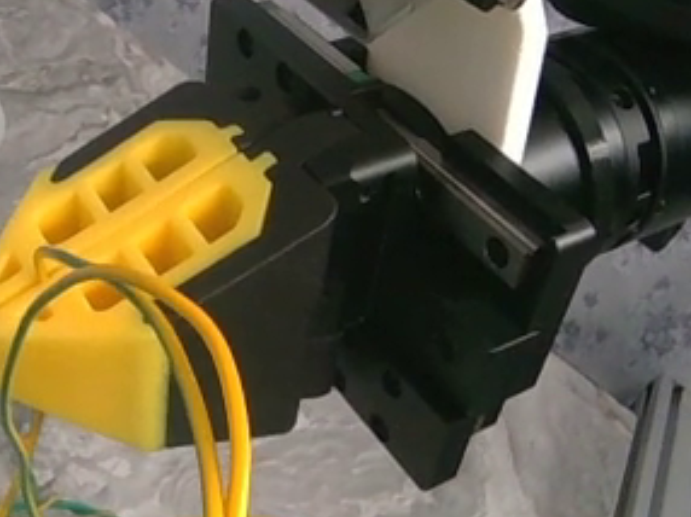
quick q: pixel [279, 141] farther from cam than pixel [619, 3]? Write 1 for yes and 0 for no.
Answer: 0
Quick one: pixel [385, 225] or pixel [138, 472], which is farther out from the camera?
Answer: Pixel [138, 472].
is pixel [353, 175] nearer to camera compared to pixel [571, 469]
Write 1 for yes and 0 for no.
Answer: 1
